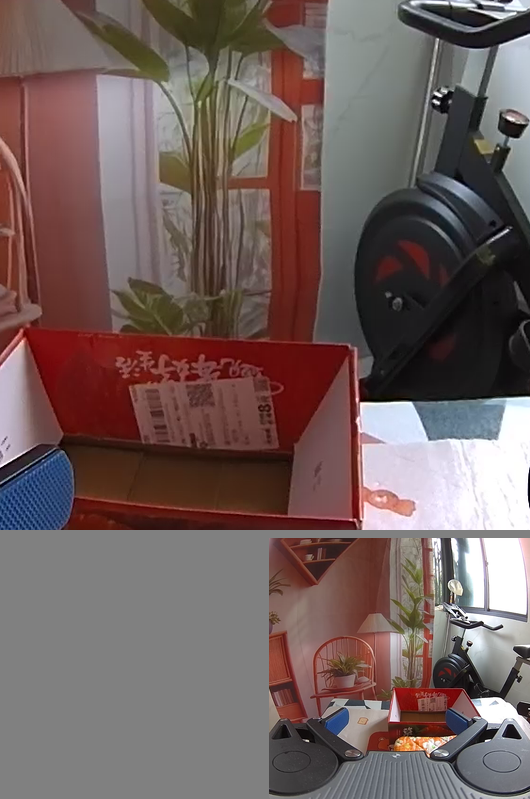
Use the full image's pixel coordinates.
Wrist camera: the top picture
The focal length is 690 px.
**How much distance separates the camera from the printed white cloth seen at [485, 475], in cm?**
approx. 63cm

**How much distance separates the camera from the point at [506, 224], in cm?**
approx. 120cm

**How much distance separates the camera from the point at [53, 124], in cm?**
approx. 99cm

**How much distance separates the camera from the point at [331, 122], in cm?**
approx. 158cm

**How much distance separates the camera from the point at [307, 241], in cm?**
approx. 125cm

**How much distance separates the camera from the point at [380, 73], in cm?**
approx. 160cm

